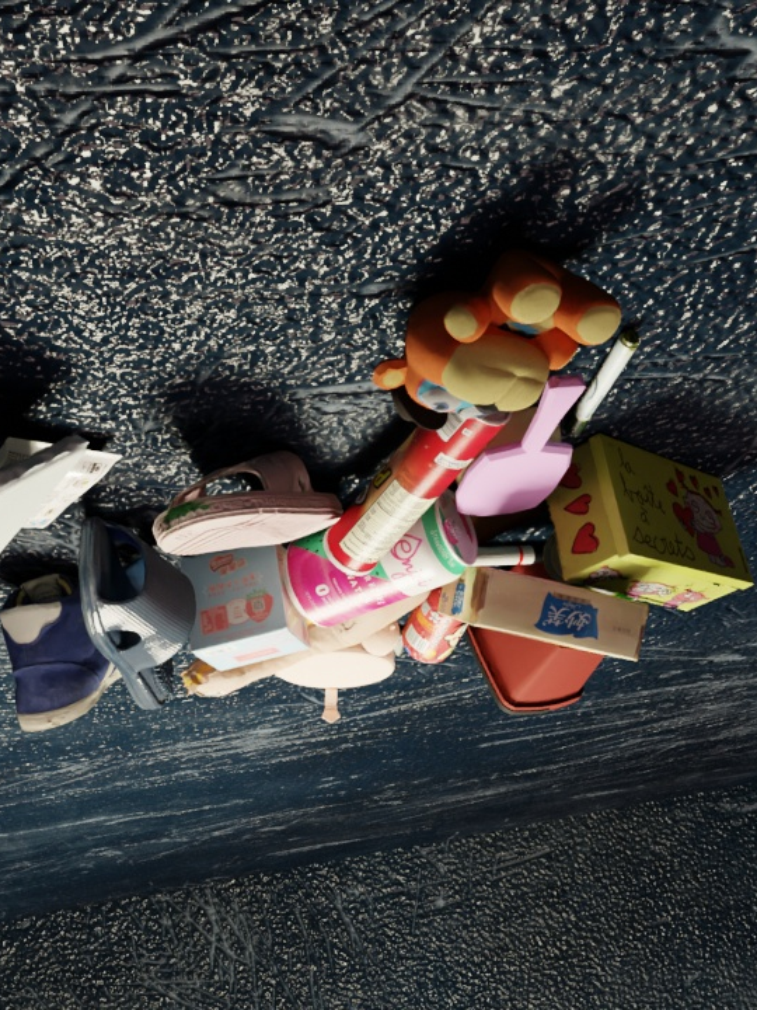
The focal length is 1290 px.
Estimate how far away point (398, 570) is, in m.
1.126
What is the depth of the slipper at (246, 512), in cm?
103.5
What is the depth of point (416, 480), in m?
1.010
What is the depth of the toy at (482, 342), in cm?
86.3
